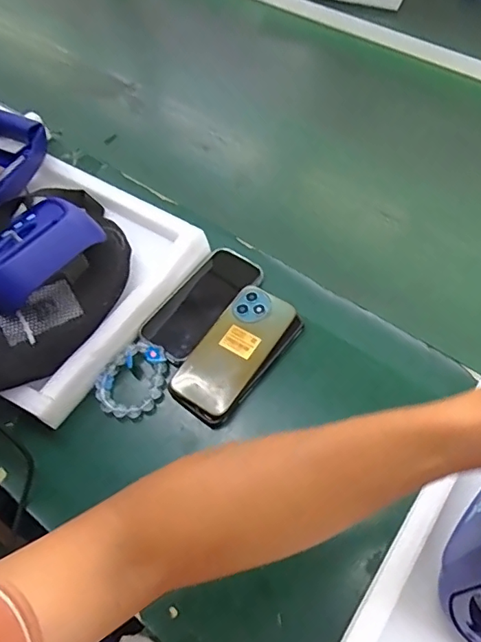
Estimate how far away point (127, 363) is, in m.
0.529
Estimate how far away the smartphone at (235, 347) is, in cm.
55.1
